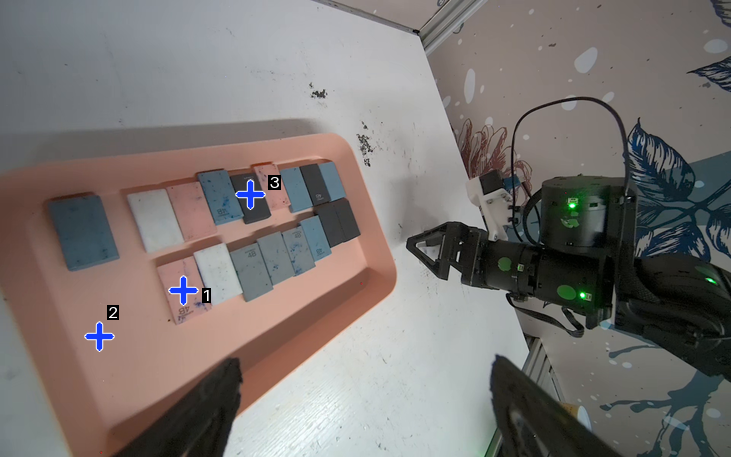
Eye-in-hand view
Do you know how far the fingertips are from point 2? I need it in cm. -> 19.8 centimetres
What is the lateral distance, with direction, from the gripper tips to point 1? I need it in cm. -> 14.2 centimetres to the left
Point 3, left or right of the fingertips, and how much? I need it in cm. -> 11.0 centimetres to the left
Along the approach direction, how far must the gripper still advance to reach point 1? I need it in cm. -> 9.6 centimetres
